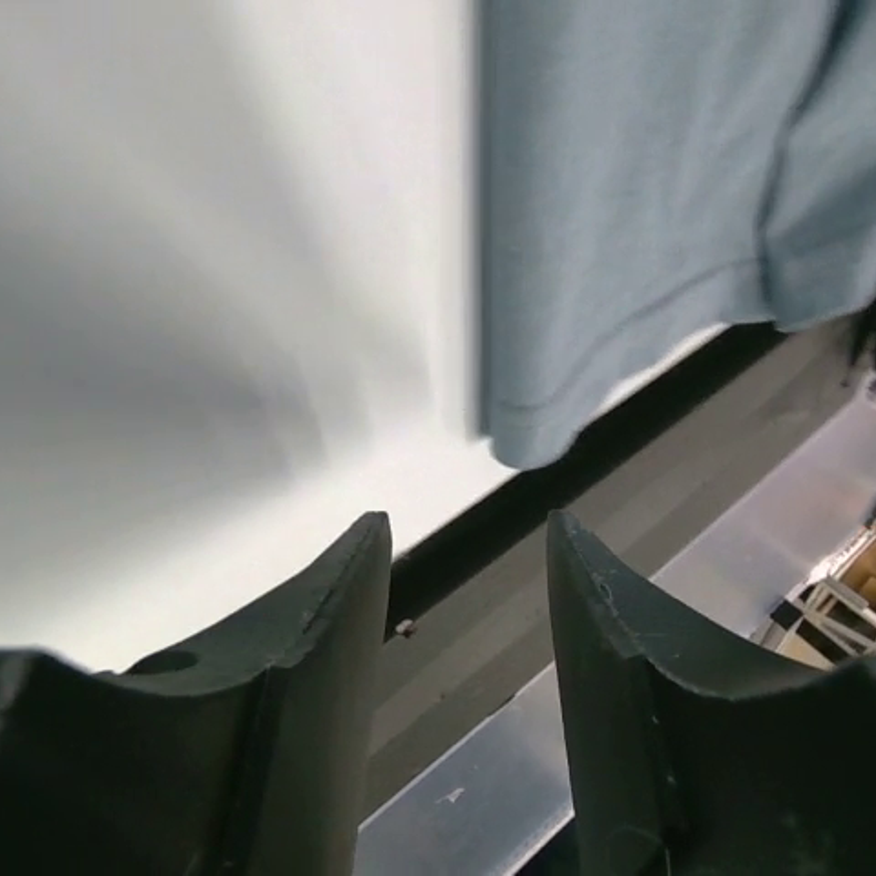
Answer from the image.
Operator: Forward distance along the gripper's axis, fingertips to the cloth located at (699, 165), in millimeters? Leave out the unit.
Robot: 92
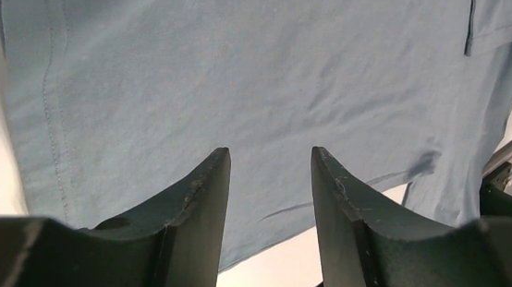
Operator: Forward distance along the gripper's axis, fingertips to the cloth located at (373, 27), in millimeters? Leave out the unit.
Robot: 167
